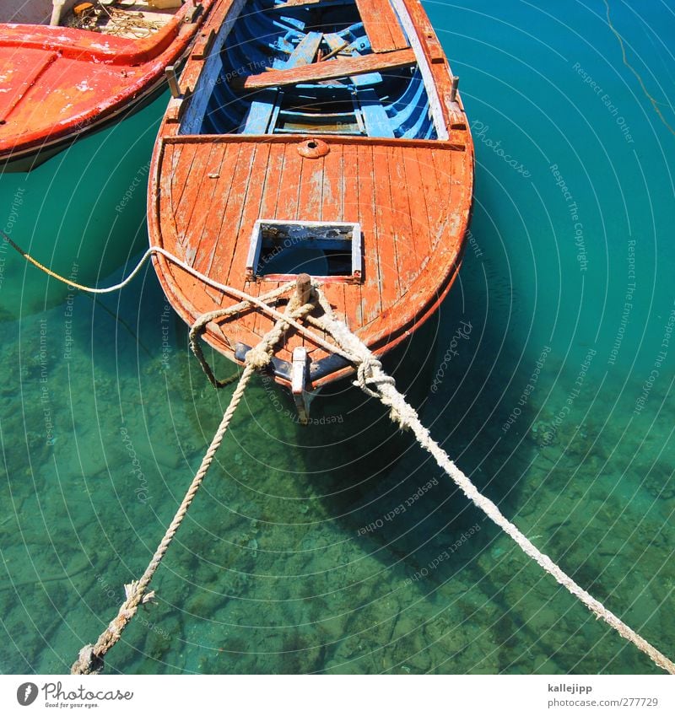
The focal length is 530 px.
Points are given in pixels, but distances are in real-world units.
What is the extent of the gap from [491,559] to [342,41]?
894 centimetres

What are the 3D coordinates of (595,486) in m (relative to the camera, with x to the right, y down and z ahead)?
(3.09, 1.54, 6.35)

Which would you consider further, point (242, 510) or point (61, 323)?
point (61, 323)

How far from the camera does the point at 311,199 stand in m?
5.62

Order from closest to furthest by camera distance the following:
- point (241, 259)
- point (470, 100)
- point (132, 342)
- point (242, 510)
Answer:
1. point (241, 259)
2. point (242, 510)
3. point (132, 342)
4. point (470, 100)

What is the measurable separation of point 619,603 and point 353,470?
3.16 m

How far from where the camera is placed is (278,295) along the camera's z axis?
4.52m

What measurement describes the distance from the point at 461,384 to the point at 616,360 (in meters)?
2.29

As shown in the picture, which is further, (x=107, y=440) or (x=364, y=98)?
(x=364, y=98)

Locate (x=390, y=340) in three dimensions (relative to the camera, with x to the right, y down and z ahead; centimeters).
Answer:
(46, -16, 466)

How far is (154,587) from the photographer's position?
561 cm

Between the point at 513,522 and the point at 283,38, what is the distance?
9.24m

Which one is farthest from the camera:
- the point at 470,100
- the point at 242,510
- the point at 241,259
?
the point at 470,100

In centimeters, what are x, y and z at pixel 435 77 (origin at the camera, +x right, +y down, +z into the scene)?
(134, -382, 719)

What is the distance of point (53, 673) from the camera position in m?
5.18

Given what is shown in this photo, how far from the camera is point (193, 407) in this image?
22.4 feet

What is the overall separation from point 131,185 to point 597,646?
9002mm

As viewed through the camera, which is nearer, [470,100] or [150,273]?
[150,273]

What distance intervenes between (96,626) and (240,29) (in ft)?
30.9

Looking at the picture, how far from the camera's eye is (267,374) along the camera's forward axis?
4469 mm

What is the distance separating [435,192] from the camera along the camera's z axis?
5.73m

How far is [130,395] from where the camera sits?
271 inches

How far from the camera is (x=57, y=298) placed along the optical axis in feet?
25.4
